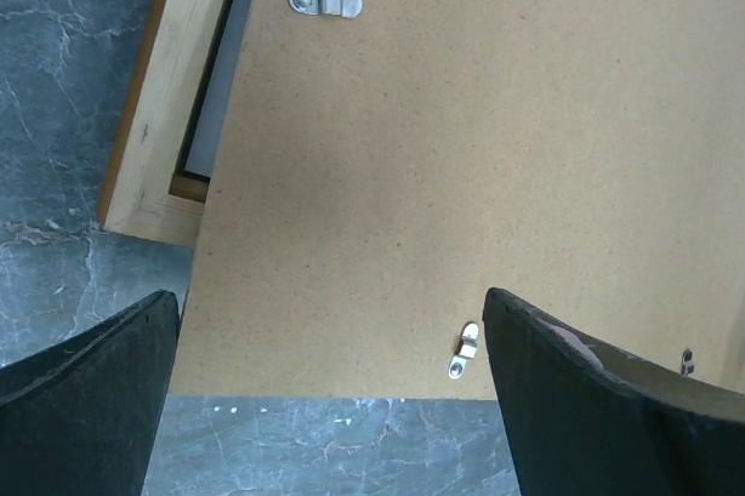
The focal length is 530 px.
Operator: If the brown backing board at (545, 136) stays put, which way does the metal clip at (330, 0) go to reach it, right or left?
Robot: right
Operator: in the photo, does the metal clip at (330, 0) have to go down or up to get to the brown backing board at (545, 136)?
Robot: down
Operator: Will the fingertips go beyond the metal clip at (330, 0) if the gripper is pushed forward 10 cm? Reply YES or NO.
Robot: YES
